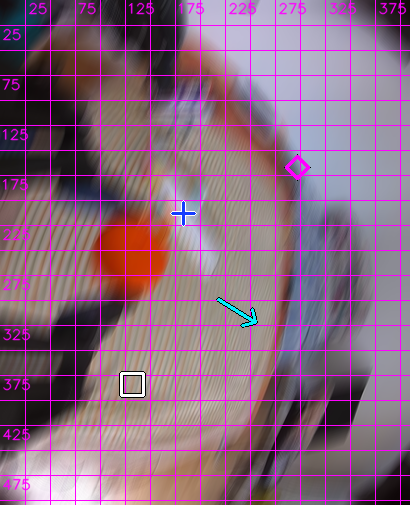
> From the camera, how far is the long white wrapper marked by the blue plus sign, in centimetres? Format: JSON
{"result_cm": 24.3}
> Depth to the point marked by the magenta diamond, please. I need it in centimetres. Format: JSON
{"result_cm": 96.8}
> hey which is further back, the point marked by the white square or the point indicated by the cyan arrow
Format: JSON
{"result": "point indicated by the cyan arrow"}
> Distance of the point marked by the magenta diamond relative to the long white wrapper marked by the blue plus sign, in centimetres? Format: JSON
{"result_cm": 101.4}
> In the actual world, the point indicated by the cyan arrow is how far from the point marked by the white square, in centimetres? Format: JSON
{"result_cm": 26.3}
